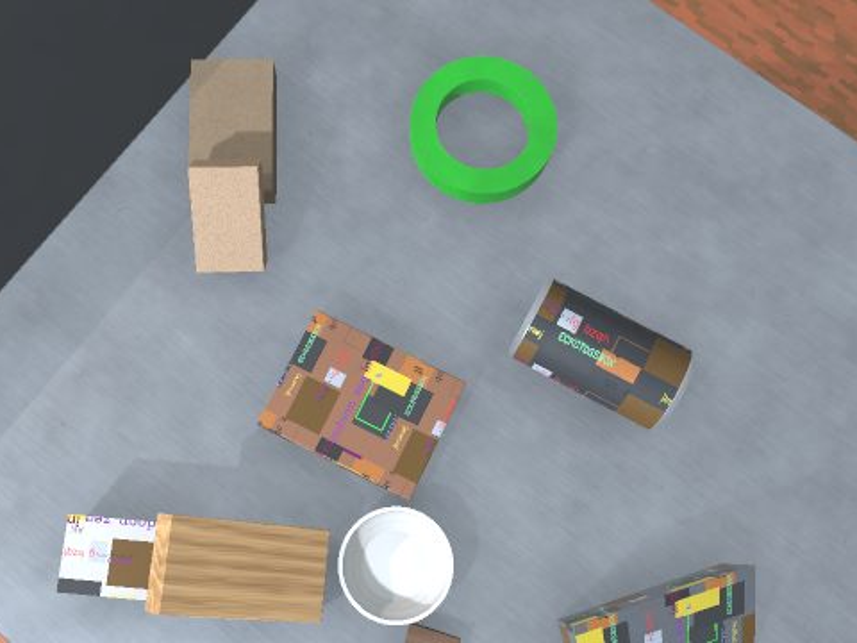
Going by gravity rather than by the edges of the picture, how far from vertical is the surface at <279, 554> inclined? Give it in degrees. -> 61
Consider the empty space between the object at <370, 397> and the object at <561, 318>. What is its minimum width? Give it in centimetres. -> 4
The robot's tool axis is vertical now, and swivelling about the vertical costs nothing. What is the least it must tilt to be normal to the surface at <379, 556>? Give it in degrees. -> 0
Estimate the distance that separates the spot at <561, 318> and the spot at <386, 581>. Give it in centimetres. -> 23
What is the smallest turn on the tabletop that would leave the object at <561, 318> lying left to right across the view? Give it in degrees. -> 28
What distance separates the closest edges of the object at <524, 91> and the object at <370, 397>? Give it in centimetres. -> 13
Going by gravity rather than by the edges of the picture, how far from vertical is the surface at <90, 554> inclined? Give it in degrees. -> 90
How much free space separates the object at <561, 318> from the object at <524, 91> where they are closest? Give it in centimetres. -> 8
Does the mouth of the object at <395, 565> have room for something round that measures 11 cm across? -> No
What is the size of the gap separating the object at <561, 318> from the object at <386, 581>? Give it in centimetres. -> 13
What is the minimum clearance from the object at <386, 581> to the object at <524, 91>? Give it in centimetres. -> 25
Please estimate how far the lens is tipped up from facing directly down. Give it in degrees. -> 13
